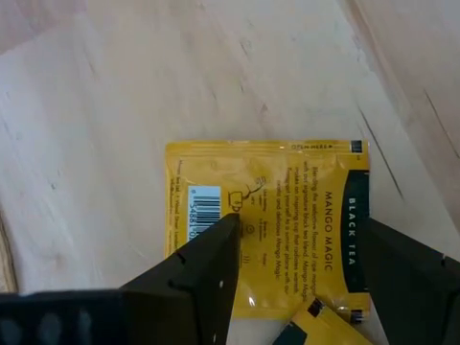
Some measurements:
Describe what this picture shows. A yellow packet of mango black tea lies on a pale wooden surface, with dark gripper fingers and part of another yellow item at the bottom edge.
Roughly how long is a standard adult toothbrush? About 19 cm
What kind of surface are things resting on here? A pale wooden surface
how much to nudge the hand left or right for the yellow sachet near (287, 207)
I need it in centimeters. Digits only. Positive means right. -0.6
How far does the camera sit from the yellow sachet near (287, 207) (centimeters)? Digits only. 11.2
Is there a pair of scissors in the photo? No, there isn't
